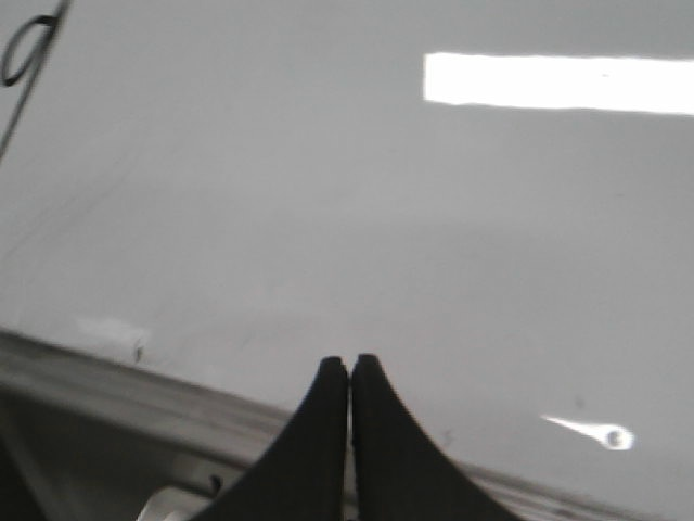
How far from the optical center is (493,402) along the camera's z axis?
0.169 metres

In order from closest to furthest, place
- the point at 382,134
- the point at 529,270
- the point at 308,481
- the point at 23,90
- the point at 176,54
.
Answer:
the point at 308,481
the point at 529,270
the point at 382,134
the point at 176,54
the point at 23,90

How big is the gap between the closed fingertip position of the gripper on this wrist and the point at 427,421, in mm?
65

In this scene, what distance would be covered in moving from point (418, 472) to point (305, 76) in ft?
0.556

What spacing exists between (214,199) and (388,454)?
155 mm

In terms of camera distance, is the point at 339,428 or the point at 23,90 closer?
the point at 339,428

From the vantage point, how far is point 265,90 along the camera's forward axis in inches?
8.28

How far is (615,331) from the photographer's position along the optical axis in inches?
6.50

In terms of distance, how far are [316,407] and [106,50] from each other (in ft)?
0.695

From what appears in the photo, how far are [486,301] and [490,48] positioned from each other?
91 millimetres

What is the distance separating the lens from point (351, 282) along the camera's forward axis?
18.9 cm

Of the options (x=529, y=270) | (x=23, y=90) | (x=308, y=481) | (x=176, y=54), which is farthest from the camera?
(x=23, y=90)

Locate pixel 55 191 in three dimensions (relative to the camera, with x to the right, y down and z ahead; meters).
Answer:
(-0.128, -0.025, 0.231)

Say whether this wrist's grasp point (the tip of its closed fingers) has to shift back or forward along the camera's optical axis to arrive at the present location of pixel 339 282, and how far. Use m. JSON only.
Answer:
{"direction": "forward", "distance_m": 0.073}

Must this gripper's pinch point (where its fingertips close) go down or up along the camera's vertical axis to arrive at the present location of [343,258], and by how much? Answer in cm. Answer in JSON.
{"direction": "up", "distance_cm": 2.8}

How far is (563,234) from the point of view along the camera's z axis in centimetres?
17.5

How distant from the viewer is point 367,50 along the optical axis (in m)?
0.203

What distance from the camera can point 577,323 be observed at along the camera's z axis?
0.552 feet

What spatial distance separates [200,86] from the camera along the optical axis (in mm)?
217

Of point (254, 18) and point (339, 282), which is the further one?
point (254, 18)

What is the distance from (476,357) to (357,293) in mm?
46

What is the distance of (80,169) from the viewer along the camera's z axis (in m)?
0.229

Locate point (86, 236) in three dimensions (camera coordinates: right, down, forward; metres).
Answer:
(-0.111, -0.005, 0.223)

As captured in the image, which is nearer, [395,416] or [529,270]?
[395,416]

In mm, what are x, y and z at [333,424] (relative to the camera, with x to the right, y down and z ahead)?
(-3, 28, 84)

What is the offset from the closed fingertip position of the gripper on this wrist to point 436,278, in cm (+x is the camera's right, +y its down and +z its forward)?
(2.8, -2.2, 6.5)
